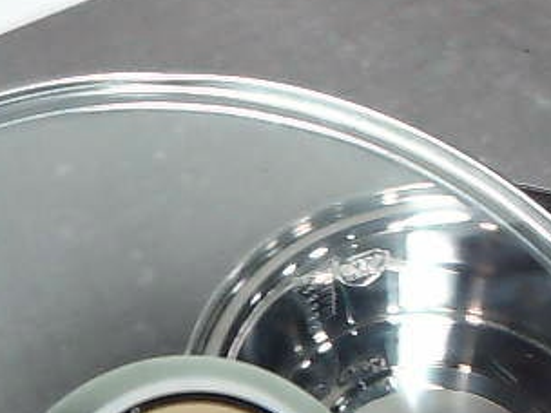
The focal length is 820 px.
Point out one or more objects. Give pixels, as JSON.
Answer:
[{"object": "pot", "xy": [454, 368]}]

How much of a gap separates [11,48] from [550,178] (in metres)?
0.503

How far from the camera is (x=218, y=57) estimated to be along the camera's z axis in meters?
0.745

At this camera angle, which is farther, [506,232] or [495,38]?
[495,38]

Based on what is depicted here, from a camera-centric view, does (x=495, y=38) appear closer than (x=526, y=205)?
No

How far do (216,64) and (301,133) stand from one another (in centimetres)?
56.7

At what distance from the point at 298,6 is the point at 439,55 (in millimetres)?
145

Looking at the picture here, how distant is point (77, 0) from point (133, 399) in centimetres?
74.4

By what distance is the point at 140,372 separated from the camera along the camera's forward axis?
0.117 m

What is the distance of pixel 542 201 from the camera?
0.425m

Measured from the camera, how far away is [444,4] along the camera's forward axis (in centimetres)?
75.1

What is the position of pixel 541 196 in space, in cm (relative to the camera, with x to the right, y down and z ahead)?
(13.1, -0.4, 42.8)

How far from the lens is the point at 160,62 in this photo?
29.54 inches

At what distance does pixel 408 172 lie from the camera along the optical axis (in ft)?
0.600

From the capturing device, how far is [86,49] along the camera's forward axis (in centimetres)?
77.7

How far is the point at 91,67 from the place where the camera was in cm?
75.7

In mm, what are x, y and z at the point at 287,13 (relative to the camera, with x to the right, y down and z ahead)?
(9, -175, 772)
